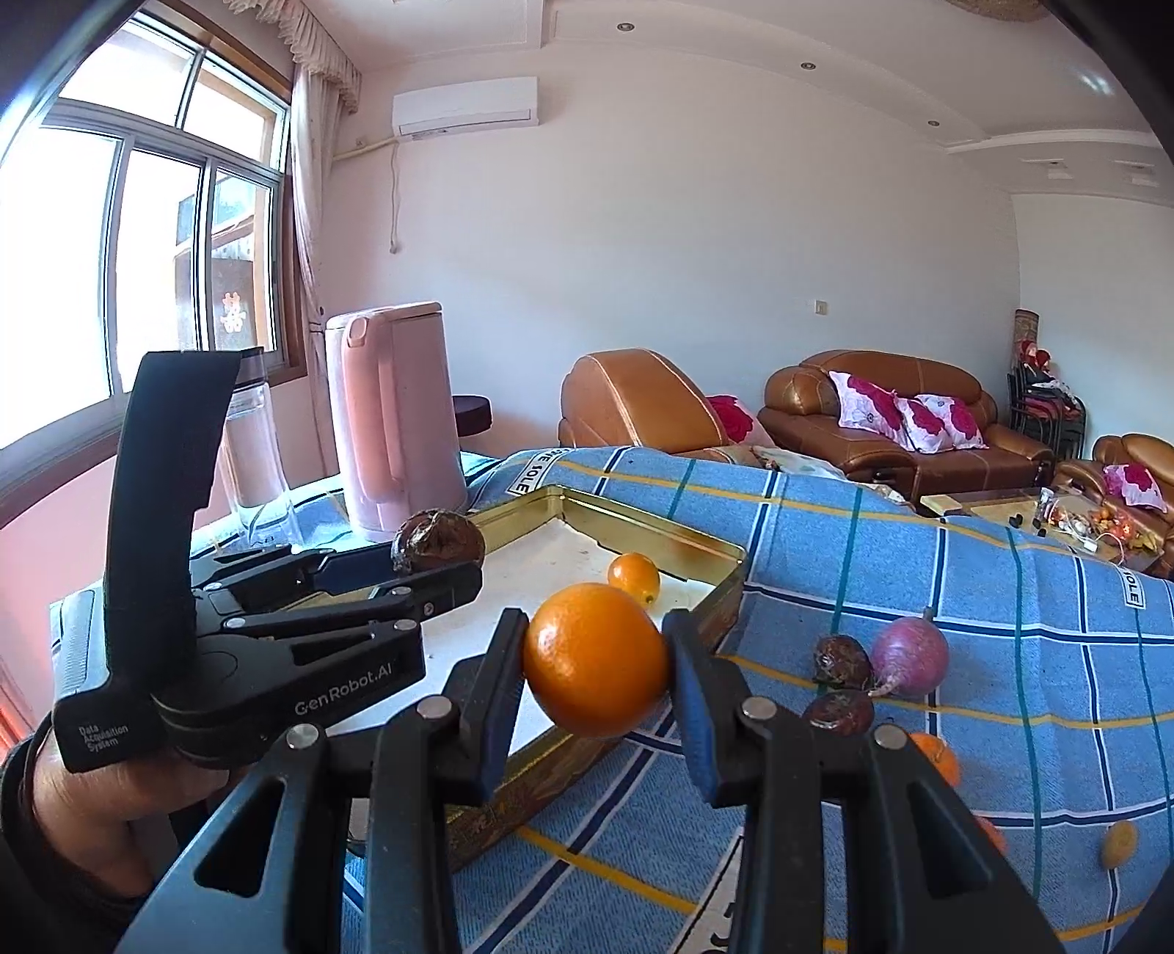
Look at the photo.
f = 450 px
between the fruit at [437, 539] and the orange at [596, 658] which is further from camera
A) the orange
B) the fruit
B)
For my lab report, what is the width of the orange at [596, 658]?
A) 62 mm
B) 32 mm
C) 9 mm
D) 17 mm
B)
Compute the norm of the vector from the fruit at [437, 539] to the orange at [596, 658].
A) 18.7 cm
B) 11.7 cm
B)
